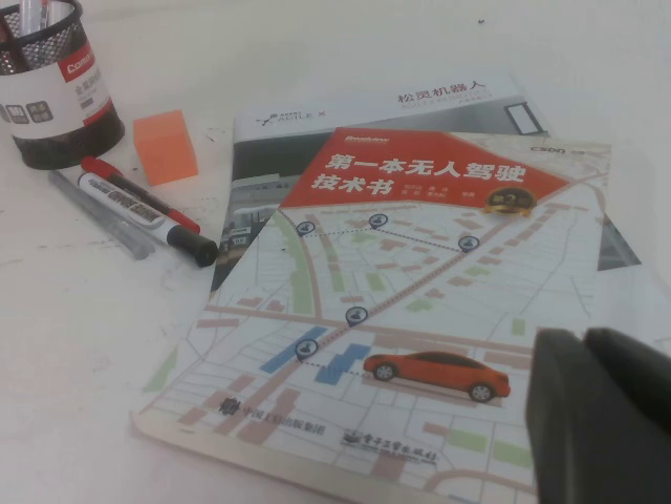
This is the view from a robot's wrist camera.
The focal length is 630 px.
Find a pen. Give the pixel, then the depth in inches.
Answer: (101, 216), 17.0 inches
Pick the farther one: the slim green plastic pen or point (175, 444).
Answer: no slim green plastic pen in this image
